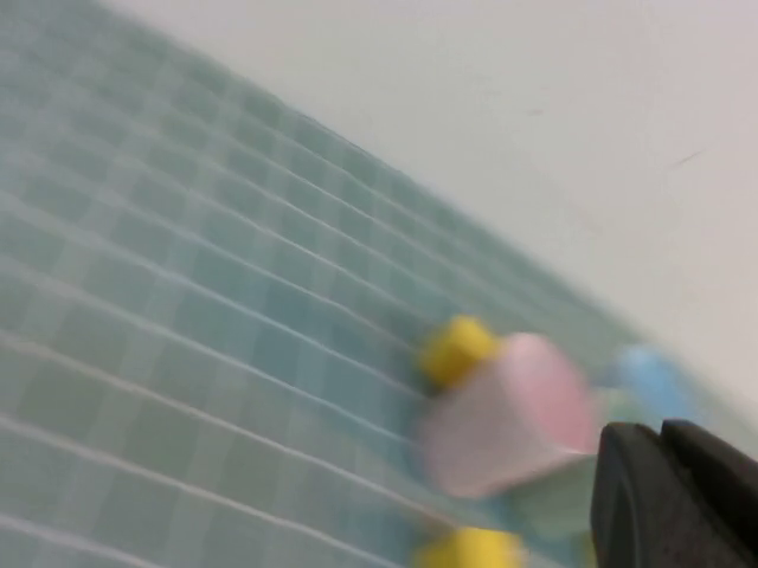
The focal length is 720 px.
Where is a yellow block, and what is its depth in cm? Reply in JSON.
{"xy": [462, 343], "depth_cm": 47.4}
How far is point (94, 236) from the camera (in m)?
0.377
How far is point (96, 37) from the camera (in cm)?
50.1
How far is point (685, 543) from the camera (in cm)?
7.9
